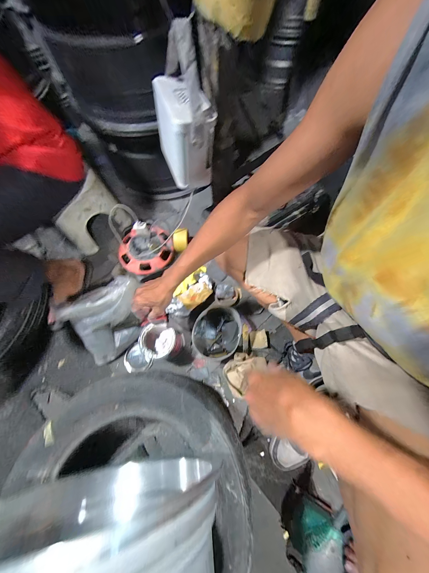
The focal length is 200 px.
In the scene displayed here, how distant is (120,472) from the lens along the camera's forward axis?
0.483 metres

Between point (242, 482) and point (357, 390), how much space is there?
1.034 feet

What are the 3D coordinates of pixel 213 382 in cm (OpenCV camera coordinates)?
(-0.4, 31.0, 64.4)

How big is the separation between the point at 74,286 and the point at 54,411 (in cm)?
38.9

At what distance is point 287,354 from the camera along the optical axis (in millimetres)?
651

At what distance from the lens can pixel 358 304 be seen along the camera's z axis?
288 millimetres

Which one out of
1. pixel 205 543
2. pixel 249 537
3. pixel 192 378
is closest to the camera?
pixel 205 543

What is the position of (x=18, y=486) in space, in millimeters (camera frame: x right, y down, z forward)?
(-418, 425, 426)

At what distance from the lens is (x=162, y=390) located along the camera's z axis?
490mm

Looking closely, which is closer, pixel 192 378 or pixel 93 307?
pixel 93 307

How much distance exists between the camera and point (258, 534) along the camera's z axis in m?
0.563

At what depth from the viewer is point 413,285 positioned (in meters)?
0.218

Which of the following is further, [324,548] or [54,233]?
[54,233]

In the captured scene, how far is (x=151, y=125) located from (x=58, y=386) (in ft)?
2.902

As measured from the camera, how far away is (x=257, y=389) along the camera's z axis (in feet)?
0.850

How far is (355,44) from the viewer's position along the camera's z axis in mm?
179

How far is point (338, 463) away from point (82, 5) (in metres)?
0.916

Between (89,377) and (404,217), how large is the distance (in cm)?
83.5

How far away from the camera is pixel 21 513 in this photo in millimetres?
384

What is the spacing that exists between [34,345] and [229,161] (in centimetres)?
87.6

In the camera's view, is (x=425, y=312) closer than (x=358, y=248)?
Yes

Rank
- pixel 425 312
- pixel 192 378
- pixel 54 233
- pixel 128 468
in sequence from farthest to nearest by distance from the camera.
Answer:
1. pixel 54 233
2. pixel 192 378
3. pixel 128 468
4. pixel 425 312

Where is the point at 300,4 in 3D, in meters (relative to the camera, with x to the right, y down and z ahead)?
(0.276, -0.903, 0.641)
